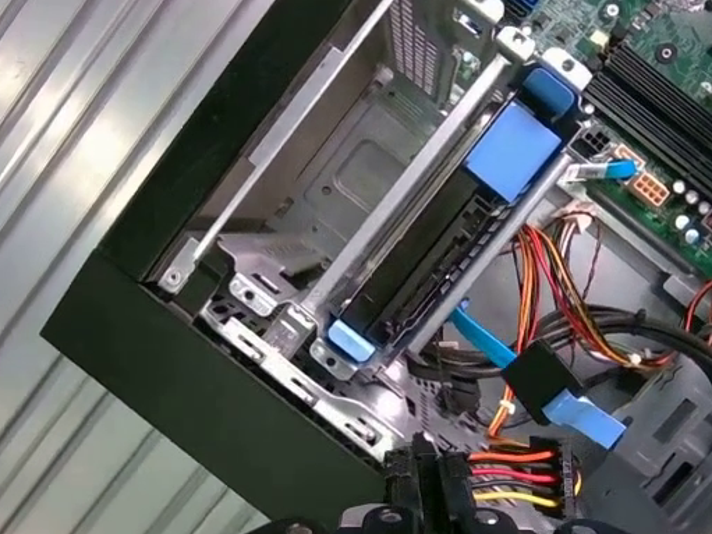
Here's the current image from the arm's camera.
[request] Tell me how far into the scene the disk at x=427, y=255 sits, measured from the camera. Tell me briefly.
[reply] Approximately 7.5in.
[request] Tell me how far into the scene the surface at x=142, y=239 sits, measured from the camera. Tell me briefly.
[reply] Approximately 7.1in.
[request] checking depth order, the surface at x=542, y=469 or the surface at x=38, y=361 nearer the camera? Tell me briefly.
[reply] The surface at x=542, y=469.
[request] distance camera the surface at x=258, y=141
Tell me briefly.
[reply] 7.0in.
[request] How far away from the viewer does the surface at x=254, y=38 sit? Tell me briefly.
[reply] 6.7in from the camera.
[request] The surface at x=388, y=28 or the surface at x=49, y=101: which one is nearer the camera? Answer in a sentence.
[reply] It's the surface at x=388, y=28.
